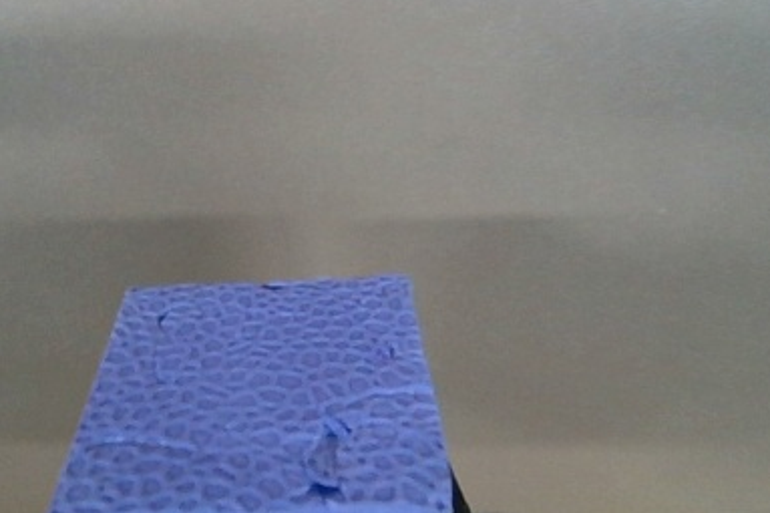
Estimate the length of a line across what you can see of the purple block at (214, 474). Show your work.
True size ≈ 5.7 cm
Edges: (59, 482), (446, 464)
Size in the image = √((446 - 59)² + (482 - 464)²) = 387 px
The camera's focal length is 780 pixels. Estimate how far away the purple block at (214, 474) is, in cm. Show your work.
Distance from the camera = focal length · true size / size in the image = 780 · 5.7 / 387 = 11.5 cm
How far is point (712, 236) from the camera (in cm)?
24.7
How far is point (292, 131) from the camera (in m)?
0.244
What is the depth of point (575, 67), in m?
0.235
